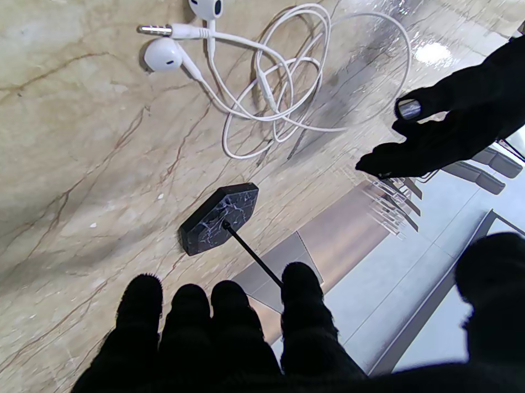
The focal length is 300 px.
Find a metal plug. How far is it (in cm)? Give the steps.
Location: (153, 30)
Edge pixels: (136, 30), (172, 30)
Span in pixels = 172 - 136 = 36 px
True span ≈ 1.7 cm
Distance from the camera = focal length × true span / span in pixels = 300 × 1.7 / 36 = 14.2 cm
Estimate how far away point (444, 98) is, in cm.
22.2
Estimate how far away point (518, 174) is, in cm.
103.6
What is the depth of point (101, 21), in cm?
11.8
